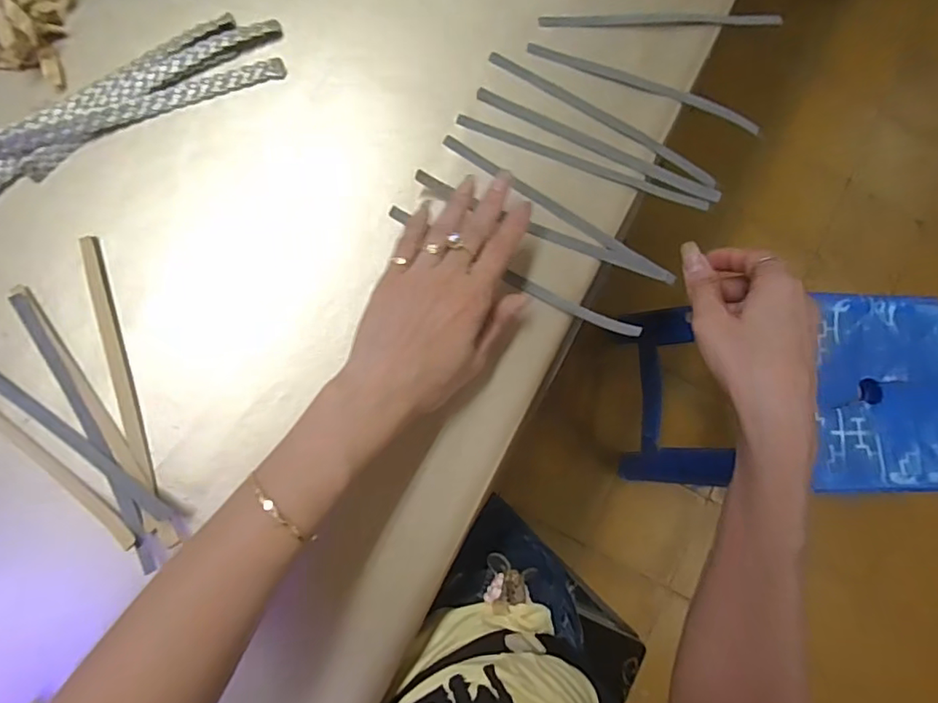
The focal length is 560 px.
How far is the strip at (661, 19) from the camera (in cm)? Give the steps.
Edge pixels: (538, 22), (782, 19)
True size ≈ 18.5 cm
Apparent size = √((782 - 538)² + (22 - 19)²) = 244 px
Depth = focal length · true size / apparent size = 560 · 18.5 / 244 = 42.5 cm
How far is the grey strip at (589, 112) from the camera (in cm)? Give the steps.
Edge pixels: (492, 53), (717, 184)
True size ≈ 19.2 cm
Apparent size = √((717 - 492)² + (184 - 53)²) = 260 px
Depth = focal length · true size / apparent size = 560 · 19.2 / 260 = 41.4 cm
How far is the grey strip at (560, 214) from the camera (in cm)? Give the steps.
Edge pixels: (443, 141), (672, 283)
True size ≈ 19.1 cm
Apparent size = √((672 - 443)² + (283 - 141)²) = 269 px
Depth = focal length · true size / apparent size = 560 · 19.1 / 269 = 39.8 cm
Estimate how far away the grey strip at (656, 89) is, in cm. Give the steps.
Edge pixels: (529, 44), (759, 127)
True size ≈ 18.4 cm
Apparent size = √((759 - 529)² + (127 - 44)²) = 245 px
Depth = focal length · true size / apparent size = 560 · 18.4 / 245 = 42.1 cm
